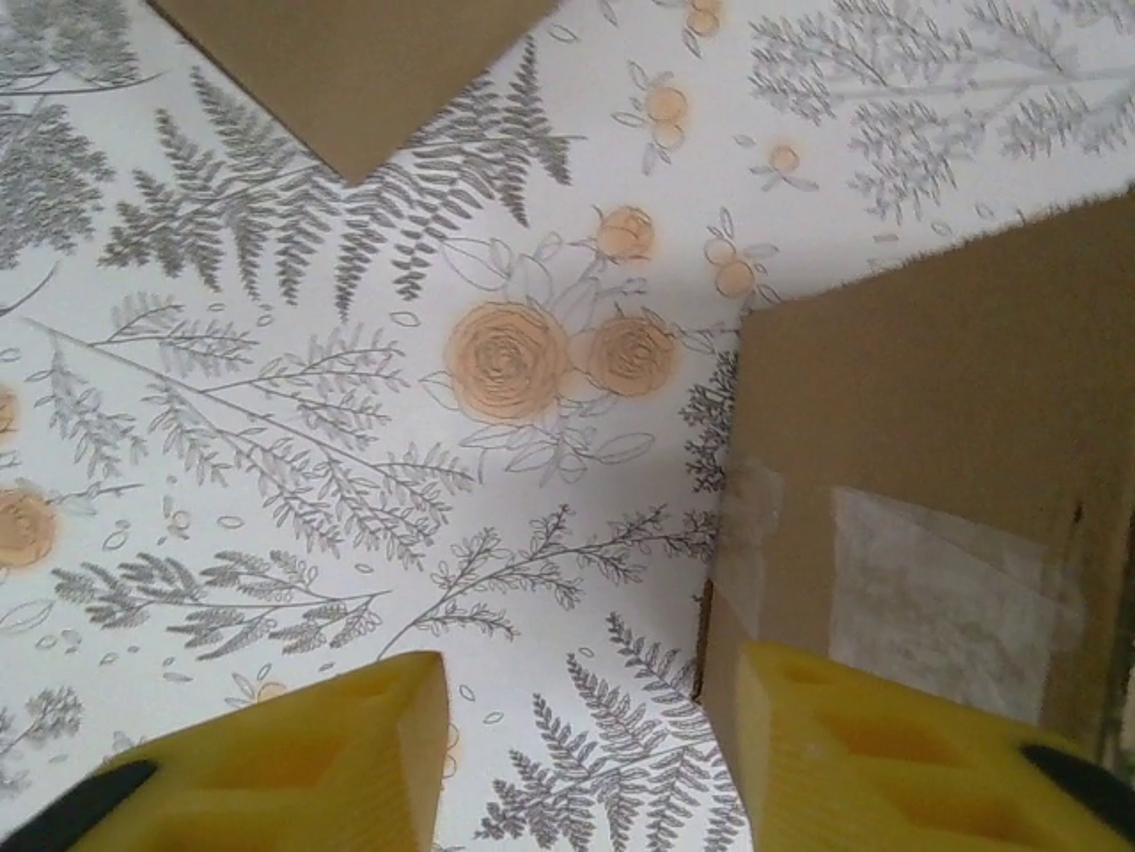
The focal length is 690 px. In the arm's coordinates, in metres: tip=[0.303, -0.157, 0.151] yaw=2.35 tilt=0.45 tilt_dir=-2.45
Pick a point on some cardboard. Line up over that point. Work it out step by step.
Cardboard: at (352, 75)
Going straight down, the gripper lands at: (567, 528)
Gap right in the picture ~ -0.053 m
Gap up in the picture ~ 0.123 m
Picture right, in the arm's axes = (cos(yaw), sin(yaw)) = (cos(2.35), sin(2.35)) = (-0.703, 0.711)
Picture up, in the arm's axes = (-sin(yaw), cos(yaw)) = (-0.711, -0.703)
Move = gap right * picture right + gap up * picture up = -0.053 * (-0.703, 0.711) + 0.123 * (-0.711, -0.703) = (-0.050, -0.124) m
Target = tip + move = (0.303, -0.157) + (-0.050, -0.124) = (0.253, -0.281) m
Length of the move = sqrt((-0.050)**2 + (-0.124)**2) = 0.134 m
Lined up already (within 0.02 m)? 0.134 >= 0.02, so no
